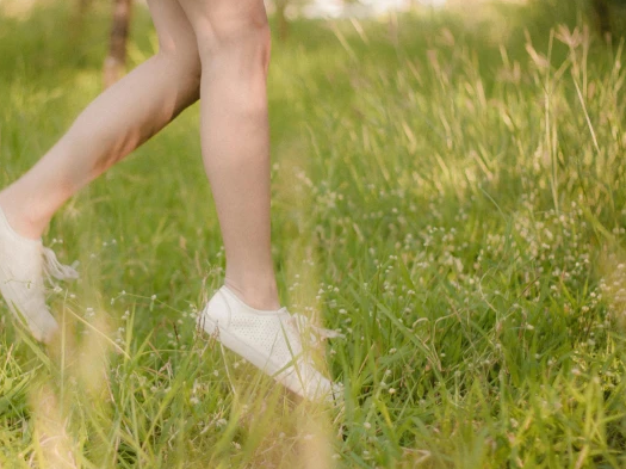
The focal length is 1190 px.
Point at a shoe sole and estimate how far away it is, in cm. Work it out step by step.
Pixel: (258, 365)
Endpoints: (202, 320), (334, 396)
Span in the image = √((334 - 202)² + (396 - 320)²) = 152 px
Actual span ≈ 22.9 cm
Distance = focal length · actual span / span in the image = 1190 · 22.9 / 152 = 179.3 cm
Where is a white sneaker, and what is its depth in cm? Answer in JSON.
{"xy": [13, 263], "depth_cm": 193.3}
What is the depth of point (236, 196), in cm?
177.8
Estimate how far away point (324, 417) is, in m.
1.675
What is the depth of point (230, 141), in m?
1.771
